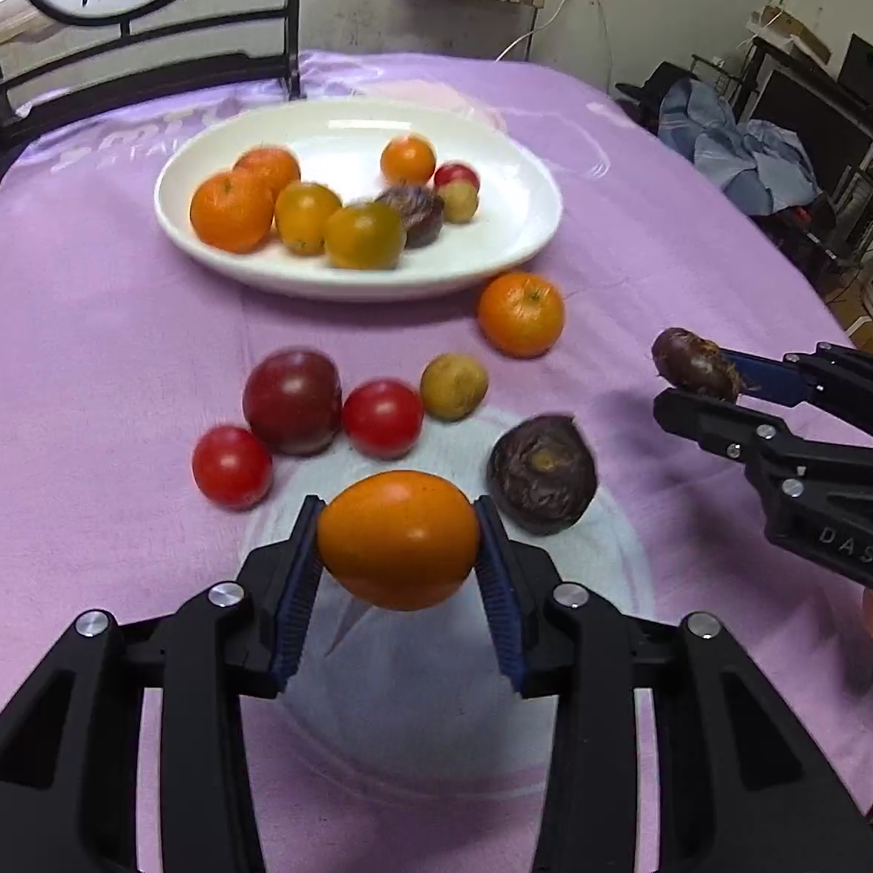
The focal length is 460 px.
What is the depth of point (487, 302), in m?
0.210
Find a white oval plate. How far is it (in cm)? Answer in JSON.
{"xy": [335, 138], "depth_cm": 32.2}
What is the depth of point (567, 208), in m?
0.308
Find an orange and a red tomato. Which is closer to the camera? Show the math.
Orange: pixel (397, 539), depth: about 9.4 cm
Red tomato: pixel (385, 412), depth: about 16.7 cm
Depths: 9.4 < 16.7
Answer: orange
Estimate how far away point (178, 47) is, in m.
0.716
